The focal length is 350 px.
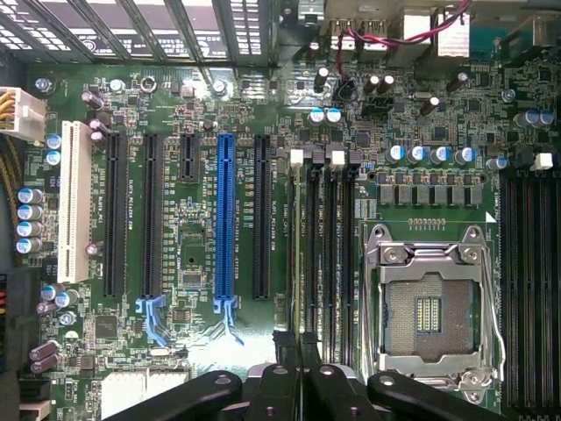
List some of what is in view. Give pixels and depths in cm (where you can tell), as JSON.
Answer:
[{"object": "processor socket", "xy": [429, 303], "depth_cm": 19.6}, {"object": "ram", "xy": [297, 253]}, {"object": "motherboard", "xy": [202, 105], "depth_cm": 19.9}]

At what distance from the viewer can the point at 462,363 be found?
194mm

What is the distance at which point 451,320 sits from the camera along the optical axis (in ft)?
0.644

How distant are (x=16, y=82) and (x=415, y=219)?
23.9cm

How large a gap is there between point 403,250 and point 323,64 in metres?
0.117

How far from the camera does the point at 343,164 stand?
0.180 metres

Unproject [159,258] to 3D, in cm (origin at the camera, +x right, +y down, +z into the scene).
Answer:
(-6.8, 2.5, 19.4)

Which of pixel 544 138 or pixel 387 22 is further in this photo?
pixel 544 138

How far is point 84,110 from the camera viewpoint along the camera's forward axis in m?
0.196

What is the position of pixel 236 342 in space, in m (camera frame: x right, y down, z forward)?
(-0.025, 0.072, 0.194)

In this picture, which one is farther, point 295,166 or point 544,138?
point 544,138

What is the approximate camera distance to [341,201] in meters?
0.198

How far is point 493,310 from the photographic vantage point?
0.636 ft

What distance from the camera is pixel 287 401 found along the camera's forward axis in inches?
3.25

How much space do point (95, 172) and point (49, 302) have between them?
0.245 feet

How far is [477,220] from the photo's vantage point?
7.91 inches

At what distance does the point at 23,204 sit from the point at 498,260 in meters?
0.272
